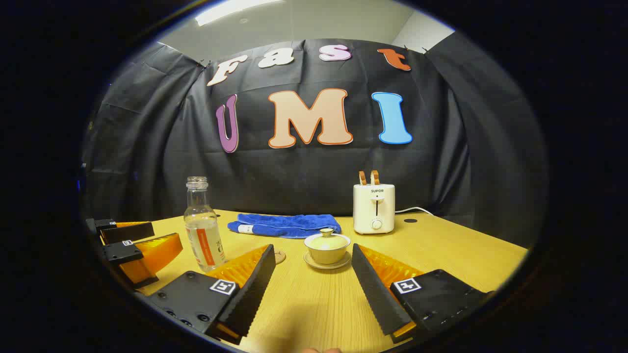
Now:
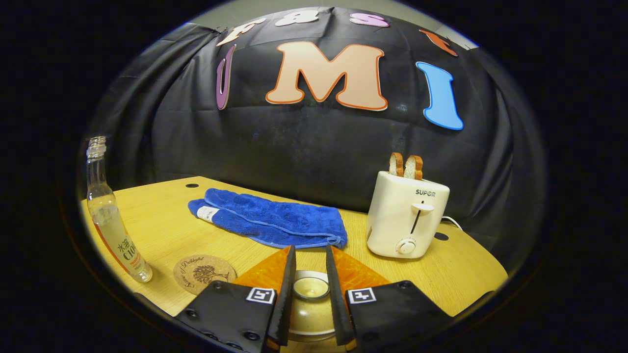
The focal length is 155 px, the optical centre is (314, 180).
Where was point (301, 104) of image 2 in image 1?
[294, 147]
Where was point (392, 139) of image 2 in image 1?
[359, 162]
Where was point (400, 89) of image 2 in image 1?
[361, 122]
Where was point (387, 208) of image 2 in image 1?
[358, 204]
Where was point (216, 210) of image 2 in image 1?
[251, 225]
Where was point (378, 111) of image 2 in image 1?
[346, 143]
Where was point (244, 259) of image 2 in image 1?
[284, 246]
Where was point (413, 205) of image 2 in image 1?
[371, 198]
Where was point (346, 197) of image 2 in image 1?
[336, 206]
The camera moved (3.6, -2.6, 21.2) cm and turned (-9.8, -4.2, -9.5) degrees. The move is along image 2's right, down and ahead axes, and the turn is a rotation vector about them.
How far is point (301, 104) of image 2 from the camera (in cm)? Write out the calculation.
Match in image 1: (294, 147)
Lens distortion: too large to triangulate
Depth ≈ 42.9 cm
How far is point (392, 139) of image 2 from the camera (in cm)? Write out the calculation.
Match in image 1: (359, 162)
Lens distortion: too large to triangulate
Depth ≈ 40.7 cm
